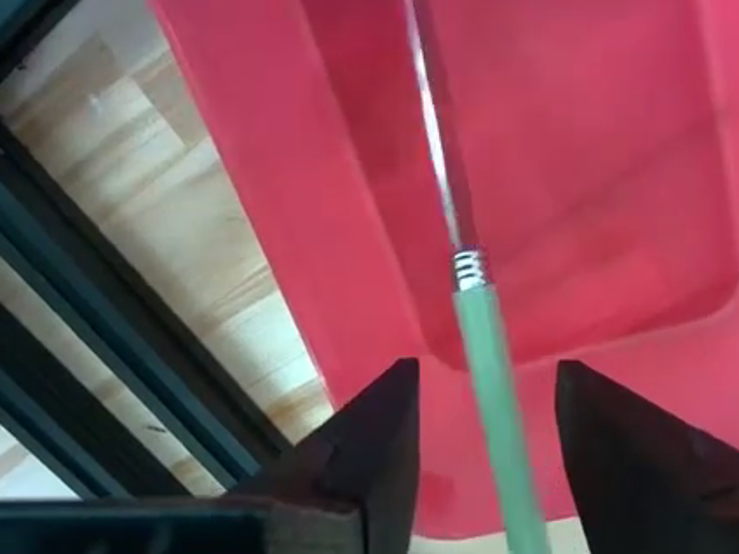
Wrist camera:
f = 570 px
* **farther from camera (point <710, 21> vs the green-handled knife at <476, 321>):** Point <710, 21>.
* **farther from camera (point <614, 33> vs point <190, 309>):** Point <190, 309>.
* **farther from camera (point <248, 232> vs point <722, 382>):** Point <248, 232>.
